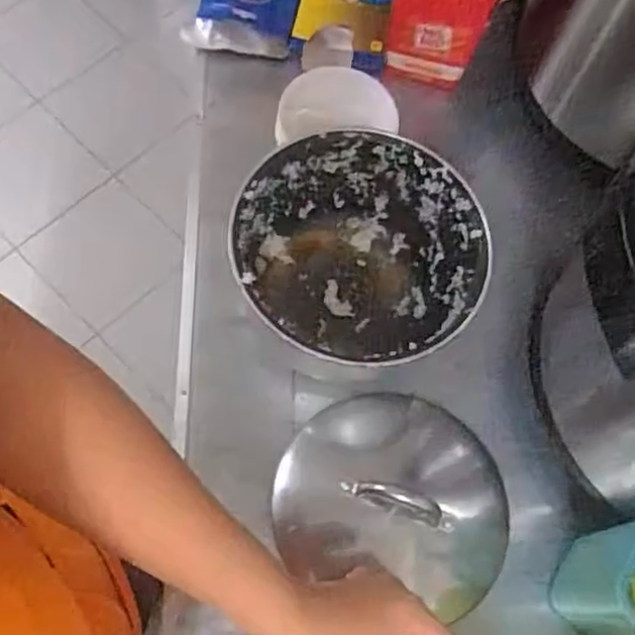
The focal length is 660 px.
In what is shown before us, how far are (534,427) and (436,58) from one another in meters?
0.439

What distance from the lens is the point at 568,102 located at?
0.853 meters

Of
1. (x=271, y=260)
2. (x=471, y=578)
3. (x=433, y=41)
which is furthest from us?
(x=433, y=41)

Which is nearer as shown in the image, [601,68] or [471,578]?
[471,578]

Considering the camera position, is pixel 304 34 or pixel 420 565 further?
pixel 304 34

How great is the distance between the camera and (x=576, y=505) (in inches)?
24.99

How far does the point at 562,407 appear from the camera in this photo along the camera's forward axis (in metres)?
0.656

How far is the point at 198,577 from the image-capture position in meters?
0.410

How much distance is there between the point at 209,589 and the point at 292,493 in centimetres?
28.1

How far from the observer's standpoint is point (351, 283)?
2.340ft

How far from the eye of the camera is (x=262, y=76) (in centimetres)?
82.5

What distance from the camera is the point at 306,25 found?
2.651 ft

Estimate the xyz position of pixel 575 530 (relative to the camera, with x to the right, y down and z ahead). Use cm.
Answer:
(24.5, 20.3, 62.4)

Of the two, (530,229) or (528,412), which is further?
(530,229)

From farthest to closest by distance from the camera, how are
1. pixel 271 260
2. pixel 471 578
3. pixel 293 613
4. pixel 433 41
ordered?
pixel 433 41, pixel 271 260, pixel 471 578, pixel 293 613

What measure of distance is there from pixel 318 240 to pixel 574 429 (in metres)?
0.327

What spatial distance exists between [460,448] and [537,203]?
0.291 meters

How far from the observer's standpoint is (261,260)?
2.276 feet

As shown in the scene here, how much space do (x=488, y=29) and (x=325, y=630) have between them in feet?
2.122

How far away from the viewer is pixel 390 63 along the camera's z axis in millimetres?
824

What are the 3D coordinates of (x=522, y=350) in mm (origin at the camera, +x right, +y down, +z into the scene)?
(217, 37, 706)

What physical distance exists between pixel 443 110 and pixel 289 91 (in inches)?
8.72

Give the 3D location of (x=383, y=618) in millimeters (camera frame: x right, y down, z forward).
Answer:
(44, 203, 433)
